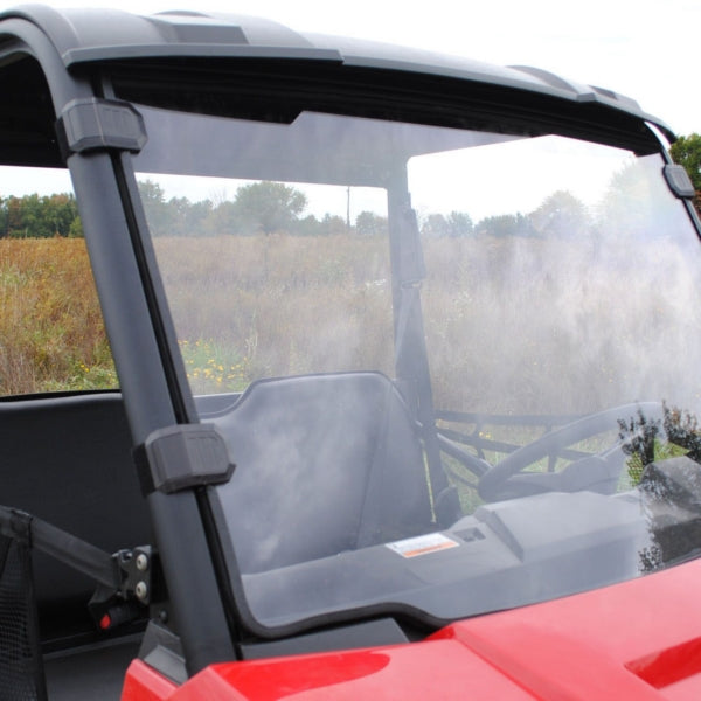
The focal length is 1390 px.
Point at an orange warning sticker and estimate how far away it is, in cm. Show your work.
Pixel: (422, 545)
Opposite edges: (389, 548), (459, 543)
Size in the image = √((459 − 389)² + (548 − 543)²) = 70 px
Physical size ≈ 10.9 cm
Depth = focal length × physical size / size in the image = 1390 × 10.9 / 70 = 216.4 cm
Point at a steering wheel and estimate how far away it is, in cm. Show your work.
Pixel: (575, 472)
Opposite edges: (481, 495), (661, 416)
Size in the image = √((661 − 481)² + (495 − 416)²) = 197 px
Physical size ≈ 33.3 cm
Depth = focal length × physical size / size in the image = 1390 × 33.3 / 197 = 235.0 cm
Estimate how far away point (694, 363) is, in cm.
256.6
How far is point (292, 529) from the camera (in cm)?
216.9
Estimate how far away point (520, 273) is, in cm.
248.0
